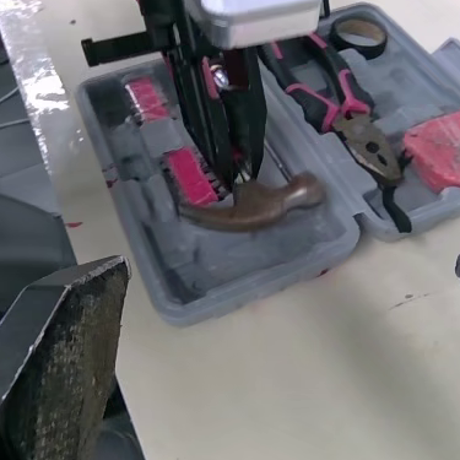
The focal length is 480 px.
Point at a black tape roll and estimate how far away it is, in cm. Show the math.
Pixel: (361, 33)
Endpoints: (331, 27), (385, 44)
Size in pixels = sqrt((385 - 331)^2 + (44 - 27)^2) = 57 px
Physical size: about 4.1 cm
Distance from the camera = focal length * physical size / size in pixels = 480 * 4.1 / 57 = 34.5 cm
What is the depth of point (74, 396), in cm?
7.2
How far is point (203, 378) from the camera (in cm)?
24.0
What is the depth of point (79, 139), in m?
0.329
